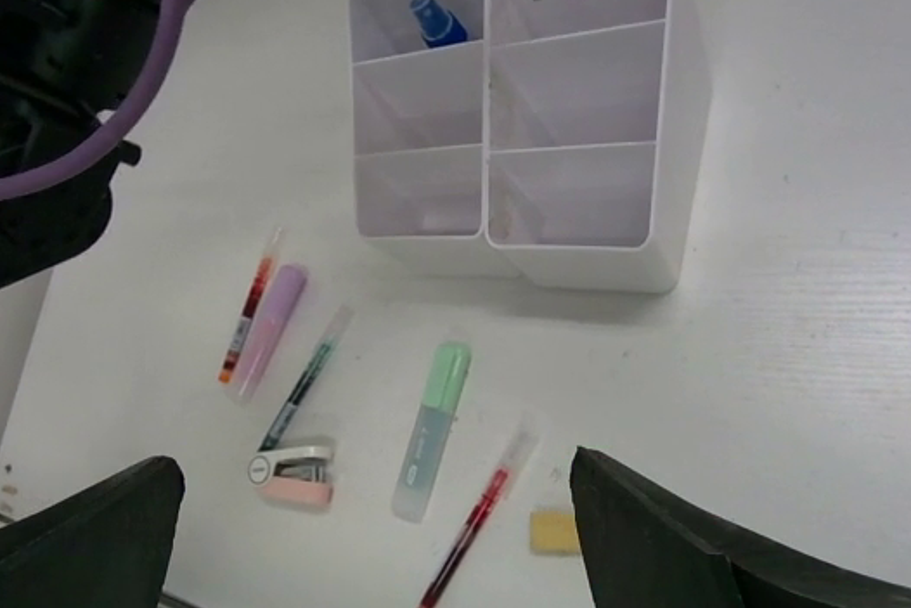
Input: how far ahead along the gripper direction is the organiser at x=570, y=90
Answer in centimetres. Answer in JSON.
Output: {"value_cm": 29.3}
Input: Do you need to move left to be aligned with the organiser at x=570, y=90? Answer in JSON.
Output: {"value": false}
